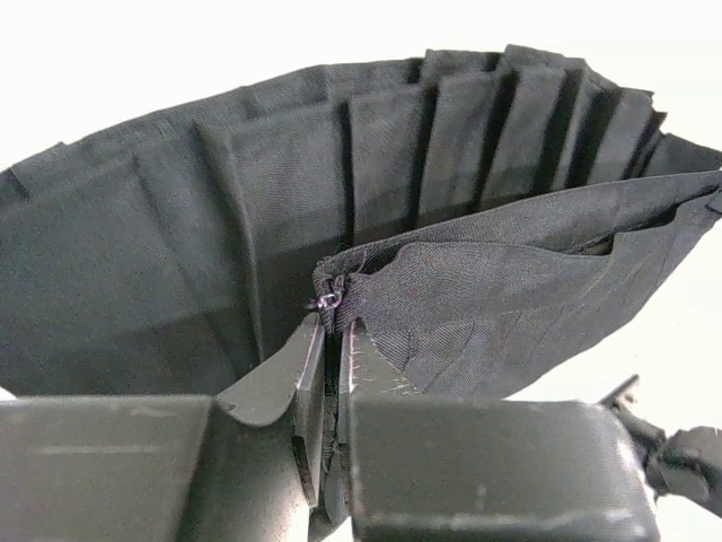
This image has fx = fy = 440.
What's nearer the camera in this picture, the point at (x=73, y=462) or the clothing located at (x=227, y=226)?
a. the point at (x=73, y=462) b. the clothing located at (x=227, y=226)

a

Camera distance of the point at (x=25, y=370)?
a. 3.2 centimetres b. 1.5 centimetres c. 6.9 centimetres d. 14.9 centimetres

d

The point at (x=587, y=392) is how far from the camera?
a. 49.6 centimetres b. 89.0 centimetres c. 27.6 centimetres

a

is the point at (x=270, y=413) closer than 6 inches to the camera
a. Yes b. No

a

